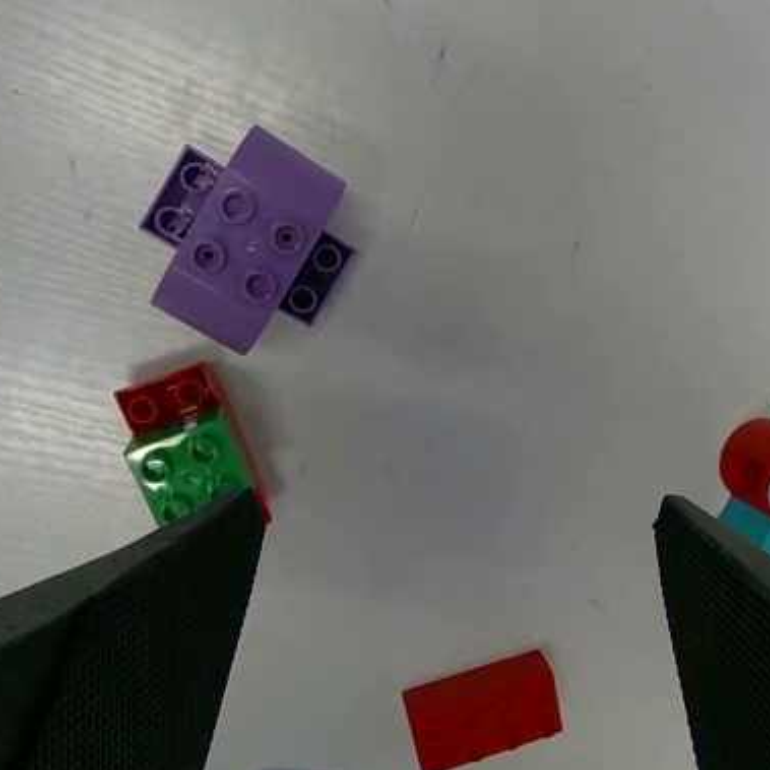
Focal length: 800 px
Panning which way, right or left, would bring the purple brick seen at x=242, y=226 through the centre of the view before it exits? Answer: left
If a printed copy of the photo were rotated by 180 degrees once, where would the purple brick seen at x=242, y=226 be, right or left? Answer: right
